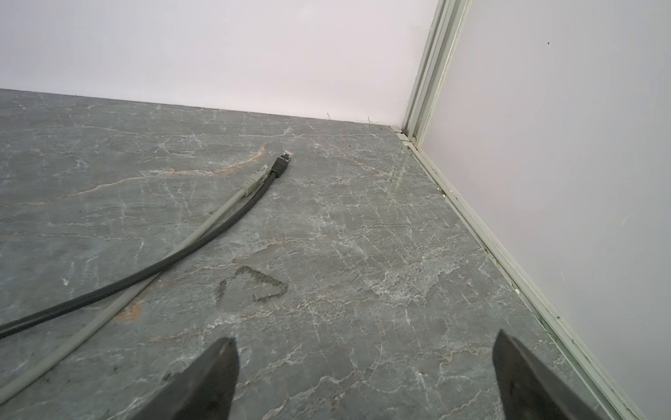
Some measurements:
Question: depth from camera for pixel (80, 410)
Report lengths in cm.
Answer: The depth is 17.4 centimetres.

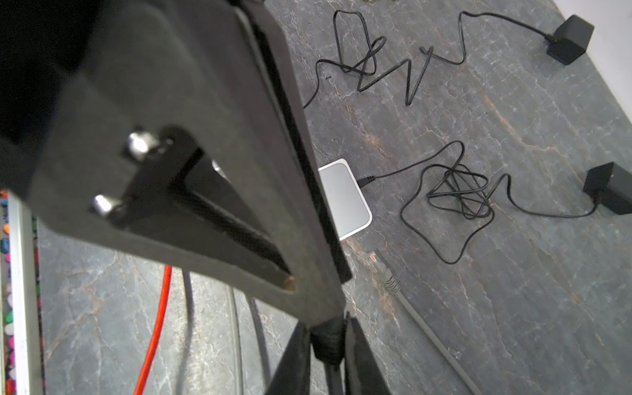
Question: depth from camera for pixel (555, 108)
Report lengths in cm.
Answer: The depth is 30.6 centimetres.

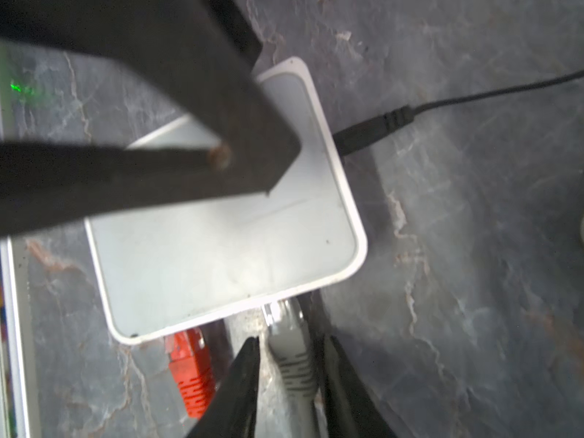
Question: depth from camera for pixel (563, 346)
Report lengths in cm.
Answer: The depth is 8.2 centimetres.

